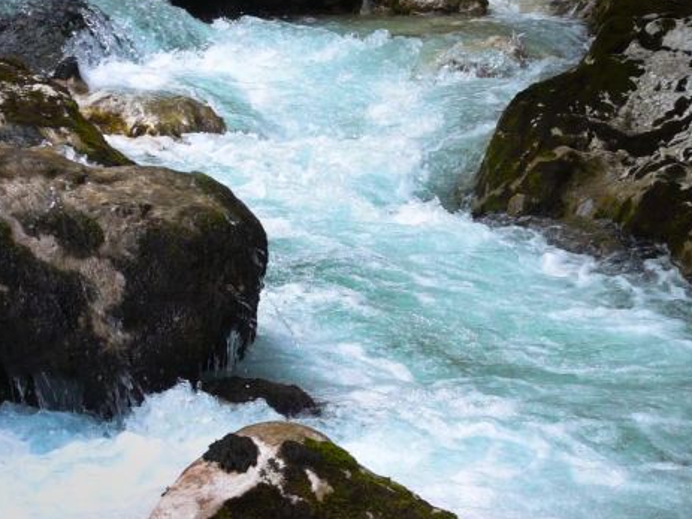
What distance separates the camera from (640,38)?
1005 cm

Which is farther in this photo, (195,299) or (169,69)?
(169,69)

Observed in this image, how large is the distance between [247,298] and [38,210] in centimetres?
141

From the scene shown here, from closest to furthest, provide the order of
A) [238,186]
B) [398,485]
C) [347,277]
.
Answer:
[398,485] < [347,277] < [238,186]

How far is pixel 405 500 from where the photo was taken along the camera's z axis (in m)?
4.16

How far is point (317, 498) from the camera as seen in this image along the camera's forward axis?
157 inches

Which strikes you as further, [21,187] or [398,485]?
[21,187]

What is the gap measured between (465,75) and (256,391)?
9.59m

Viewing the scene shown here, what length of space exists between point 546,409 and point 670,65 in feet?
16.4

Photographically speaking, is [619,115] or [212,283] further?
[619,115]

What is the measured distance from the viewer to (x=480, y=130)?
11.8m

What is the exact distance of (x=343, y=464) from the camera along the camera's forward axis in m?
4.21

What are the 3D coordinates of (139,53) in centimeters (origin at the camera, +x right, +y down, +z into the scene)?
(-321, -321, 1488)

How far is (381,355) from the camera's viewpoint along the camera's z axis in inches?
273

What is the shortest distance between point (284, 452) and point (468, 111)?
359 inches

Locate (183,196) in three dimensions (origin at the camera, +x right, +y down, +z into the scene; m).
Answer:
(-1.03, -0.40, 6.04)

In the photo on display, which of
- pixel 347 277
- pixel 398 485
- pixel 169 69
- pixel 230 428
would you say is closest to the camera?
pixel 398 485

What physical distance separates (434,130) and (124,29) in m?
5.82

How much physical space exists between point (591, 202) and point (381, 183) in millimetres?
2593

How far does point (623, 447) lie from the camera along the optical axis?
5.74 m

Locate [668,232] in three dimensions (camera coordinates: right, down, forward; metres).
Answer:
(2.93, -0.24, 8.56)

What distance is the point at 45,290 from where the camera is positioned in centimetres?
553

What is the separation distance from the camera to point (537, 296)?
26.7ft
